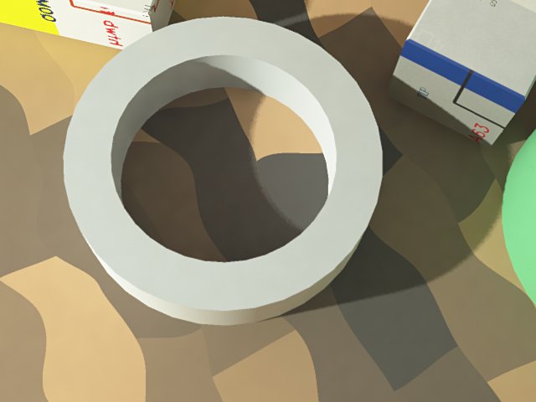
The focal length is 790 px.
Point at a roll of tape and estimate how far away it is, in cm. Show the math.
Position in the image: (218, 65)
Edges: (91, 249), (360, 88)
Apparent span = √((360 − 91)² + (249 − 88)²) = 313 px
Real span ≈ 10.7 cm
Depth = focal length × real span ÷ apparent span = 790 × 10.7 ÷ 313 = 27.0 cm
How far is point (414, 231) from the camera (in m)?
0.284
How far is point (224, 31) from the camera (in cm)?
28.1
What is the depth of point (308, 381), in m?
0.264
